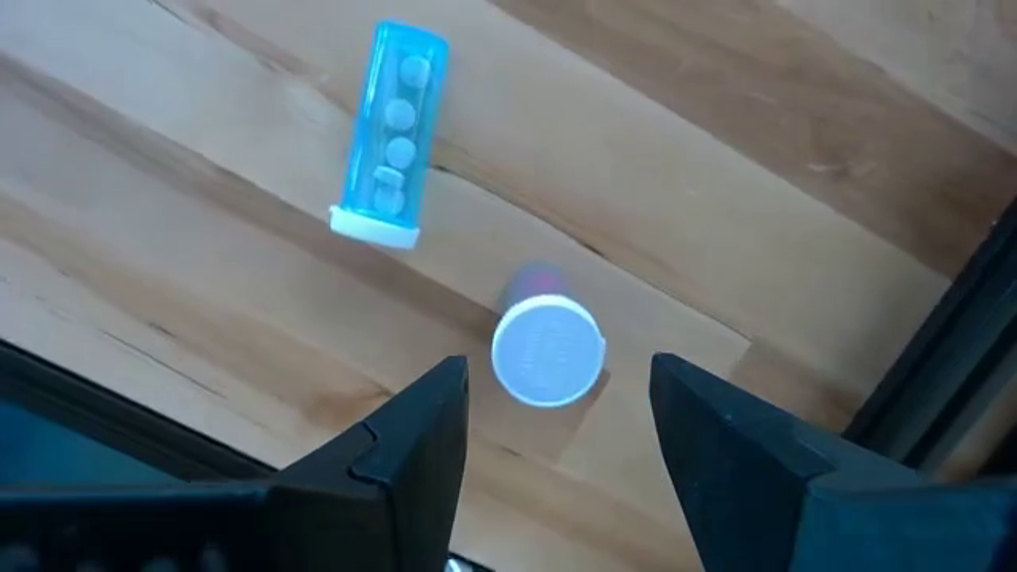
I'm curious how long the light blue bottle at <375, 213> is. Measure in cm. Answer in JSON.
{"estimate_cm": 6.6}

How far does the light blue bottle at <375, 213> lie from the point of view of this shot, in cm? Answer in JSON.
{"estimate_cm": 16.1}

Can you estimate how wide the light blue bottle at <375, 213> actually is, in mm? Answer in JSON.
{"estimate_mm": 23}

